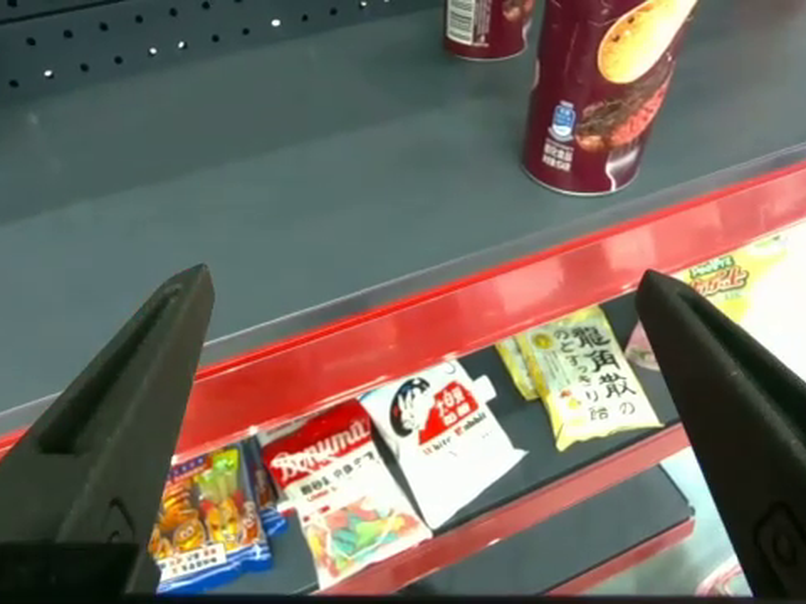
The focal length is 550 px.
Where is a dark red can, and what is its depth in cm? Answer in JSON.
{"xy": [600, 101], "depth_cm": 25.8}
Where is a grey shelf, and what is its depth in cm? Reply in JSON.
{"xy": [271, 218], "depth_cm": 30.3}
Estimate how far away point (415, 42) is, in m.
0.438
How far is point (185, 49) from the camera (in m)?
0.425
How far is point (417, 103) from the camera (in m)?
0.376
